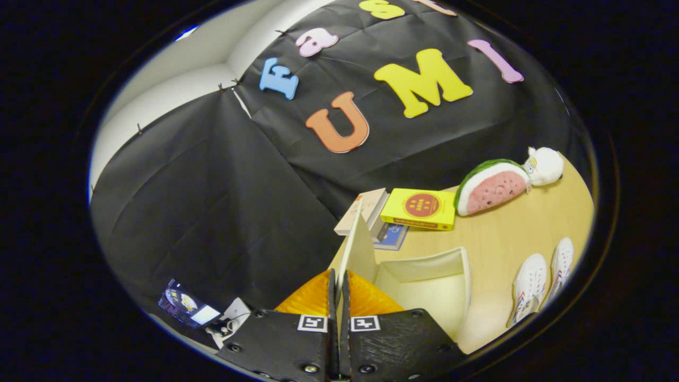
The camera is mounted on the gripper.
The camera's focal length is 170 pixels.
Comparing how far the yellow book near [419, 207] and the white storage box near [429, 280] are from the camera, the farther is the yellow book.
A straight line from the point at [388, 205] to the white storage box near [429, 280] would be 357mm long.
Looking through the camera, the point at [211, 191] is about 715mm away.
The point at [435, 125] is at a depth of 621mm.
Of the point at [394, 138] and the point at [388, 205], the camera is closer to the point at [388, 205].
